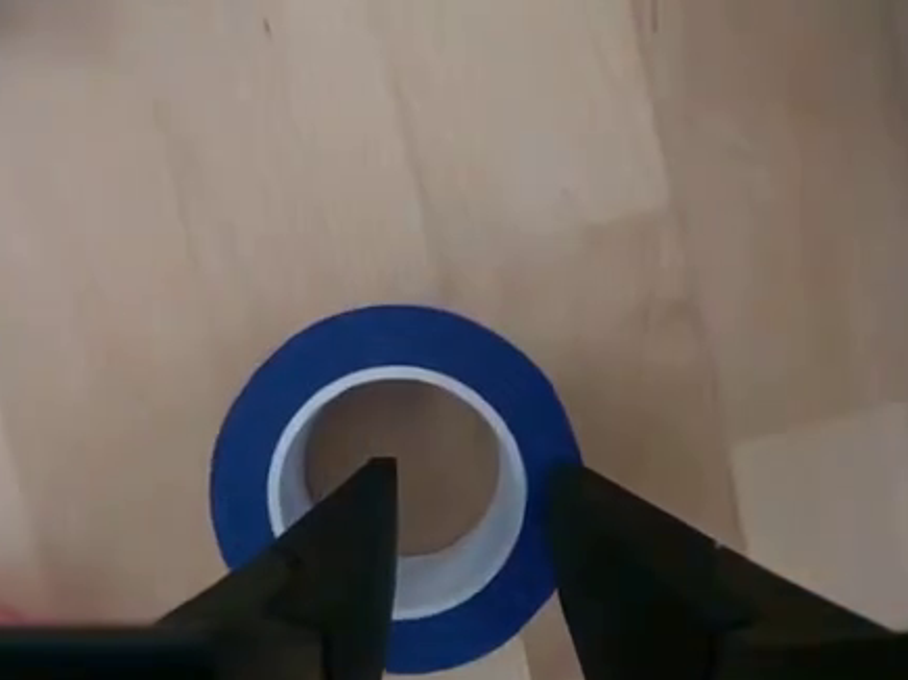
[request] Operator here: in the gripper camera, should I jog up or down to aim at the blue tape roll? Use a full sentence.
[reply] For the jaws to point directly at the blue tape roll, the camera frame direction is down.
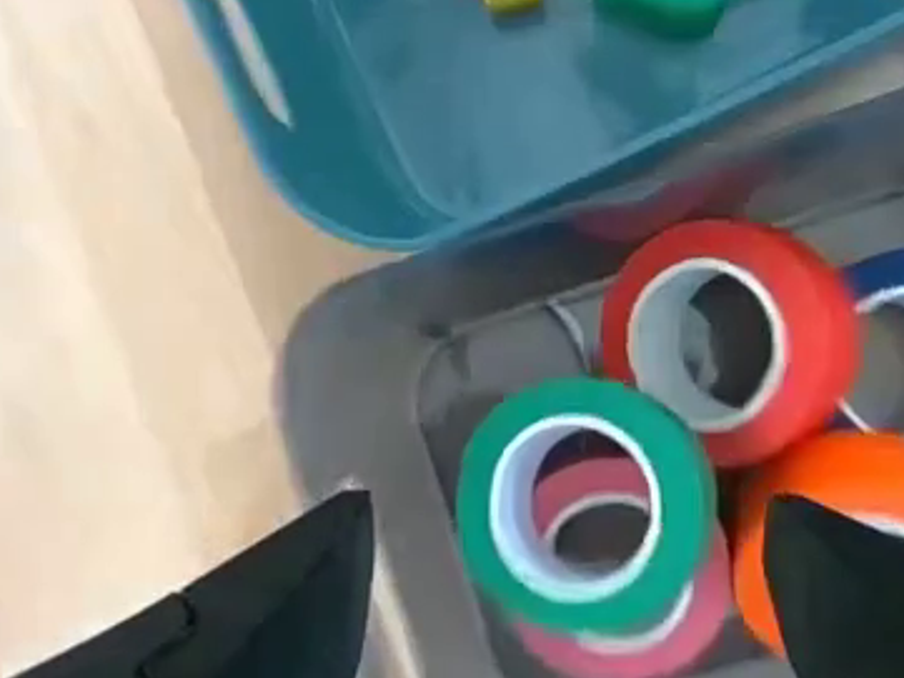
[request] Operator here: in the gripper camera, should I jog up or down to aim at the teal bin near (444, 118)? Use a full sentence.
[reply] For the jaws to point directly at the teal bin, the camera frame direction is up.
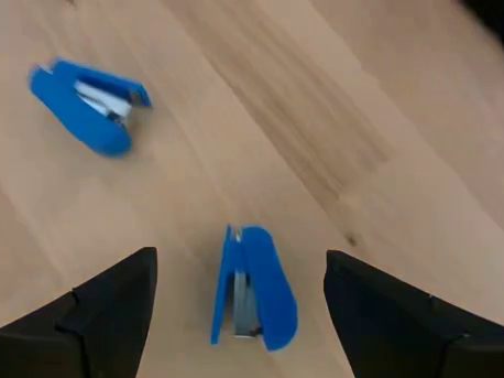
[request] Operator here: in the gripper camera, should I jog up or down to aim at the blue stapler near (88, 97)? Use a full sentence.
[reply] For the jaws to point directly at the blue stapler near (88, 97), the camera frame direction is up.
